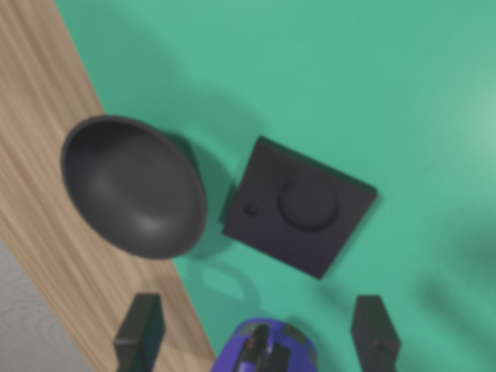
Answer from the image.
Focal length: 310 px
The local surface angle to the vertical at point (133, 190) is 89 deg.
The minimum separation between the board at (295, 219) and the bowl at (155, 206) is 0.013 metres.
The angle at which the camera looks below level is 57 deg.
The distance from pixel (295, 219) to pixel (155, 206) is 0.091 metres.
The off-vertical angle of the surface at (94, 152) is 44 deg.
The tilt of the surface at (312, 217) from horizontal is 0 deg.
